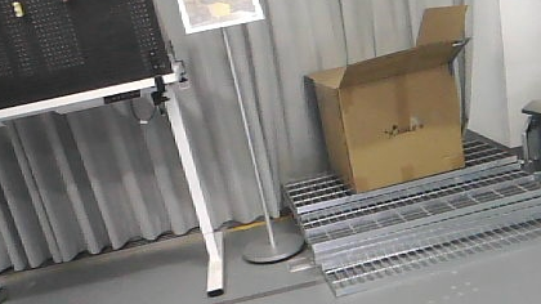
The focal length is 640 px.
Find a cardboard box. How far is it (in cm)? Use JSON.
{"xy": [389, 107], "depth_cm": 252.8}
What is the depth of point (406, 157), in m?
2.617
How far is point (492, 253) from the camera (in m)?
2.373
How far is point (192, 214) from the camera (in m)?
3.099
